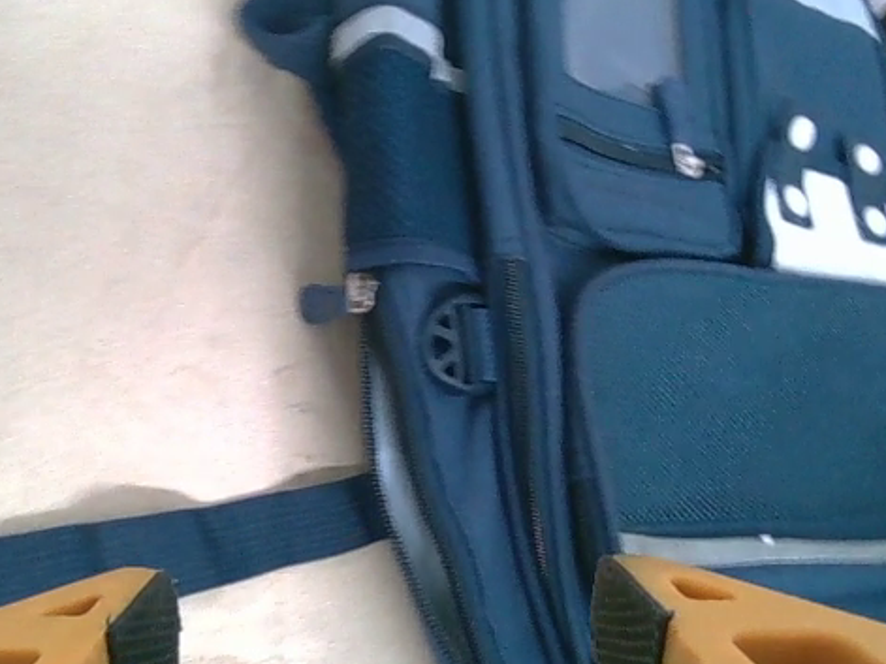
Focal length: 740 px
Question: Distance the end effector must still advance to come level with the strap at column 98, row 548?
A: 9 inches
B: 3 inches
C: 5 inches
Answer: B: 3 inches

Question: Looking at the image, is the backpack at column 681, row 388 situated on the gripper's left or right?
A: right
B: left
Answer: A: right

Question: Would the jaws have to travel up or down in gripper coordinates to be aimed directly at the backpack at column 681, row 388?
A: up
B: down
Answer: B: down

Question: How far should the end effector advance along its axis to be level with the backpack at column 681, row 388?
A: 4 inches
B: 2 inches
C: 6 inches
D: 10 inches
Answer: C: 6 inches

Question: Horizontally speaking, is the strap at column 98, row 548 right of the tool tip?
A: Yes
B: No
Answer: B: No

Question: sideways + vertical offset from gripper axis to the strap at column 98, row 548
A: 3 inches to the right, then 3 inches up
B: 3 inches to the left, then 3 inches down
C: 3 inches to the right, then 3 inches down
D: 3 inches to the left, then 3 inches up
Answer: B: 3 inches to the left, then 3 inches down

